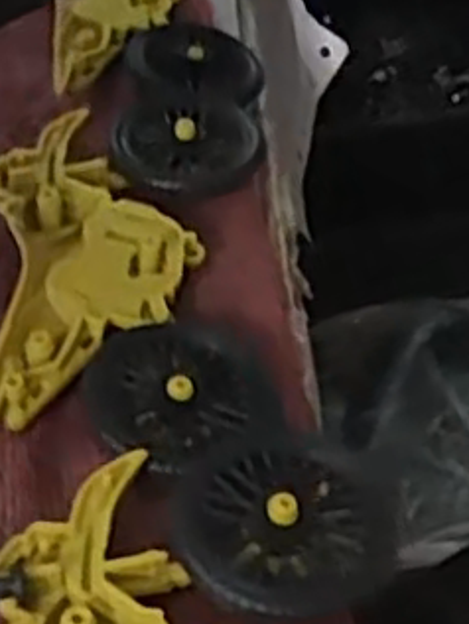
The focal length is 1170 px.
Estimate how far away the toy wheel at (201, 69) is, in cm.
33.0
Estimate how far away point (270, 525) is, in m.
0.20
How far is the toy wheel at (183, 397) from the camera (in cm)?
23.3
